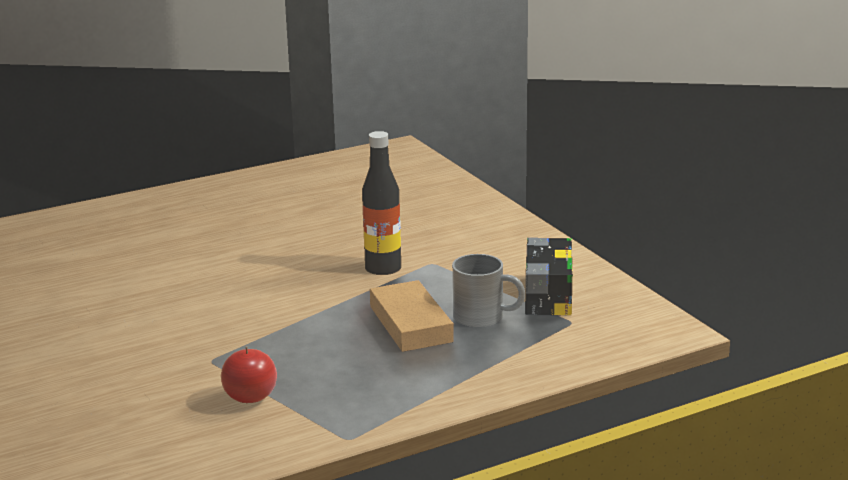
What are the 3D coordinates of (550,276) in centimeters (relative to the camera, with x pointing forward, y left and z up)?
(208.0, -19.0, -5.5)

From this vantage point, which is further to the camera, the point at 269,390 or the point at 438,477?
the point at 438,477

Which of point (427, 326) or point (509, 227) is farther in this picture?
point (509, 227)

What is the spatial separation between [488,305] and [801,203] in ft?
7.854

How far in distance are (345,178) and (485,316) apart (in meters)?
0.653

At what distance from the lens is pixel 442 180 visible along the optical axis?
261.4 cm

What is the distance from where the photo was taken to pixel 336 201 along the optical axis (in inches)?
99.68

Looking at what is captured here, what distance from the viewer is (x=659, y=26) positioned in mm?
5210

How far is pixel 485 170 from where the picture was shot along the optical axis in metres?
3.682

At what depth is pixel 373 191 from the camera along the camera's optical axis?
7.191ft

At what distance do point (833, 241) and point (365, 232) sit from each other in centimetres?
213.5

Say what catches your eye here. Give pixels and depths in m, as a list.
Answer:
- box (411, 315): 2.047 m
- bottle (381, 211): 2.201 m

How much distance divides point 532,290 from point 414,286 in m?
0.183

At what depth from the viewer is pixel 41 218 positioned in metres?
2.488

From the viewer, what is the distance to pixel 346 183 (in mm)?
2611

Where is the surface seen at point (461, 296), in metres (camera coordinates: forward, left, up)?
(2.068, -0.056, -0.084)

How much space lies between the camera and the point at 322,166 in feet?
8.835

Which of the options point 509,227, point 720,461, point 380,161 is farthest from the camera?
point 509,227
